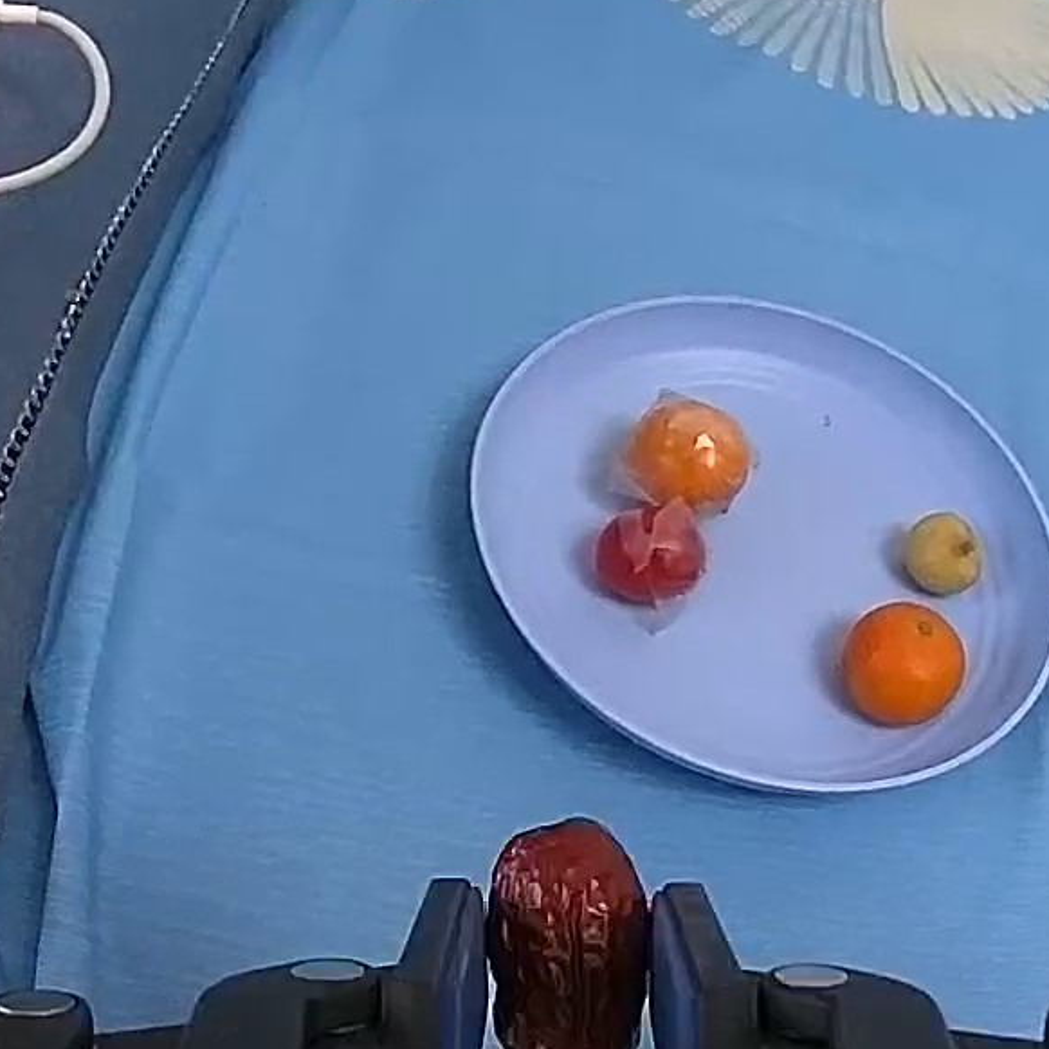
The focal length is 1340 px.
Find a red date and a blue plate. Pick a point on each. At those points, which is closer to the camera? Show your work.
Red date: at (565, 948), depth ≈ 13.1 cm
Blue plate: at (976, 449), depth ≈ 46.9 cm
Comparison: 13.1 < 46.9
Closer: red date
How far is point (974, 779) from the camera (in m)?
0.408
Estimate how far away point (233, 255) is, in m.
0.475
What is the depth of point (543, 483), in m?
0.439
